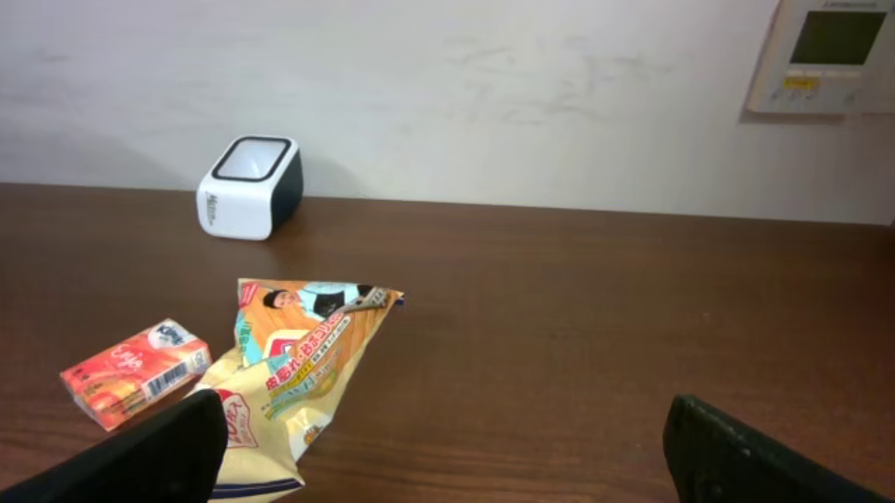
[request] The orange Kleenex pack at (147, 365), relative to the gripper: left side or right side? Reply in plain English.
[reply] Measured against the claw, the orange Kleenex pack at (147, 365) lies left.
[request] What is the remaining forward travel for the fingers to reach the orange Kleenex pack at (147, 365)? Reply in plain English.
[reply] Looking down the gripper's axis, the fingertips are behind the orange Kleenex pack at (147, 365) by 17.8 centimetres.
